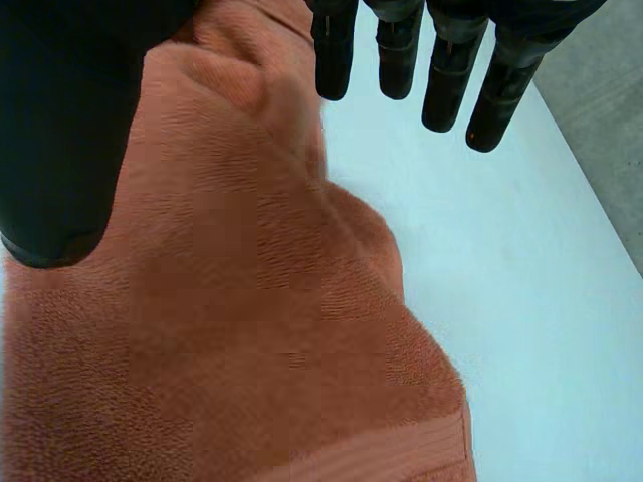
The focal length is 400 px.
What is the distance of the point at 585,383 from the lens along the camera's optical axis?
1.189 ft

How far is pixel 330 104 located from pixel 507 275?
0.222m

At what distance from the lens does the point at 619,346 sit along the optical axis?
17.04 inches

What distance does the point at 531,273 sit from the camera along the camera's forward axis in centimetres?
38.9

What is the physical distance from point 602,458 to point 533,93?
0.538 m

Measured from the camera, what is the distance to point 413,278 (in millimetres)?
290

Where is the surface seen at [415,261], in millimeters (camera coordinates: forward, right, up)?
(299, 73, -18)

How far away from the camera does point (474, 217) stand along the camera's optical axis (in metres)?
0.371

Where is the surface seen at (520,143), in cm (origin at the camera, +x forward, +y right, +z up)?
(51.4, 26.5, 12.4)

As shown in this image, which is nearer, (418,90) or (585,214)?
(418,90)

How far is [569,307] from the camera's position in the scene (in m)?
0.405

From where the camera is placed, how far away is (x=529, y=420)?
29.7 centimetres

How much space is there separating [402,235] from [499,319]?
0.376 feet

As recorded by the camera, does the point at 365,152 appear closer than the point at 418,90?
Yes

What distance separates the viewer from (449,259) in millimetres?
323

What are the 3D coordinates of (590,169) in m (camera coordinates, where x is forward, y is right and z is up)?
(0.616, 0.428, 0.108)

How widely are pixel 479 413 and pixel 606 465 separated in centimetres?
15.6

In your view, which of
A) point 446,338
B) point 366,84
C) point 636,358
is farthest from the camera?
point 636,358

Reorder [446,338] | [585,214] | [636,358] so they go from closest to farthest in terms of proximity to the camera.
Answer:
[446,338] < [636,358] < [585,214]

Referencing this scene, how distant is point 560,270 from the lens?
1.402 ft

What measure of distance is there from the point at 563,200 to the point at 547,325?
0.746 ft

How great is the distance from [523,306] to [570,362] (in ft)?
0.232

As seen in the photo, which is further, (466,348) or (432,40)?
(432,40)
